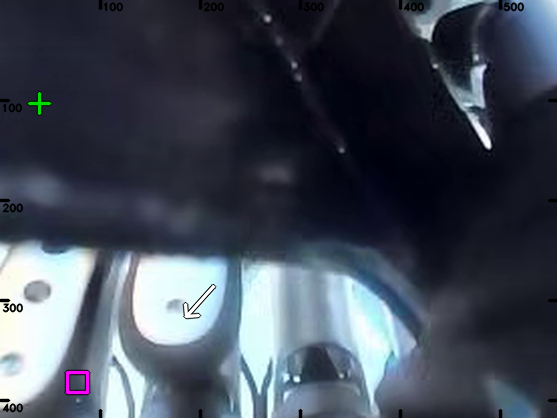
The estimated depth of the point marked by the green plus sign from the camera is 0.078 m.
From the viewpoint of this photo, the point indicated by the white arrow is 0.081 m away.
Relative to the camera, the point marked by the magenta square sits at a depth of 0.075 m.
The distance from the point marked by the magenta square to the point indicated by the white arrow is 0.015 m.
